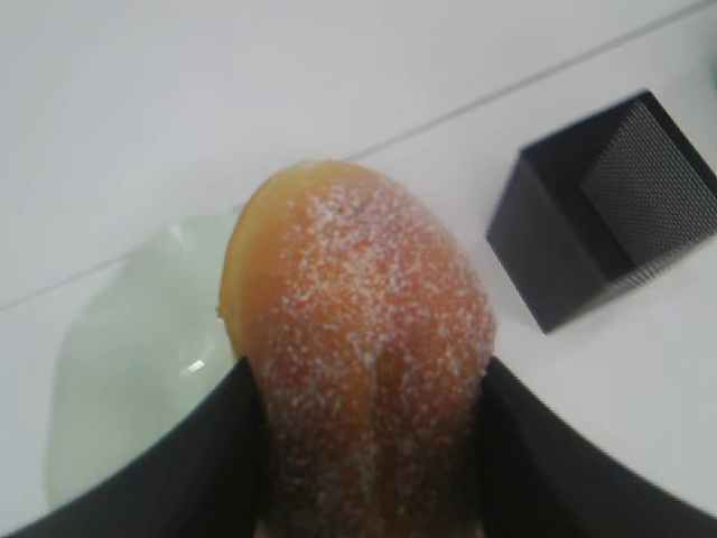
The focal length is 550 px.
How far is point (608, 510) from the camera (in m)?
0.066
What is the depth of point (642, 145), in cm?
28.3
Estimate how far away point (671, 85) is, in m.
0.390
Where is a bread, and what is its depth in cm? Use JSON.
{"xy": [354, 307], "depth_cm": 10.1}
